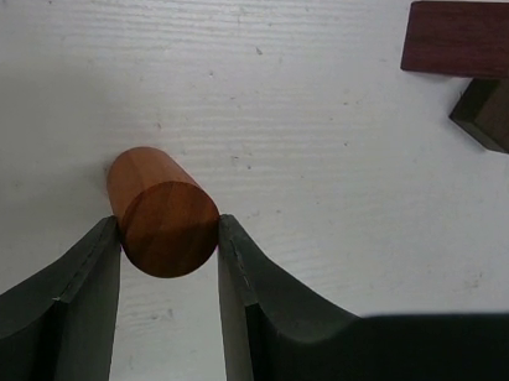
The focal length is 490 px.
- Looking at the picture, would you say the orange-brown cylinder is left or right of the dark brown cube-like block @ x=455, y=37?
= left
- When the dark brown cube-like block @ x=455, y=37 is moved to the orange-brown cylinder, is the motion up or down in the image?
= down
